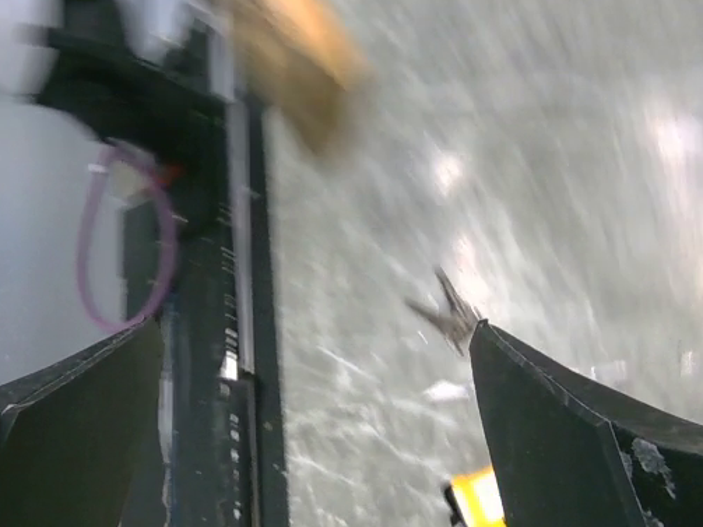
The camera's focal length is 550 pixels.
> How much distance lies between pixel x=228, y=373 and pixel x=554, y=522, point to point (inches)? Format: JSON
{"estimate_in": 12.9}
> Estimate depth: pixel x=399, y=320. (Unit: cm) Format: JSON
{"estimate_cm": 34.2}
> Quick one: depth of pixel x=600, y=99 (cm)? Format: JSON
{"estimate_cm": 31.3}
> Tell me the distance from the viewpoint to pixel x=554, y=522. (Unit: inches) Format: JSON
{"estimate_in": 3.8}
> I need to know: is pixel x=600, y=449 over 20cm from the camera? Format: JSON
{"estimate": false}
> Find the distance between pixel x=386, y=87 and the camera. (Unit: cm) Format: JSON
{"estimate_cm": 38.8}
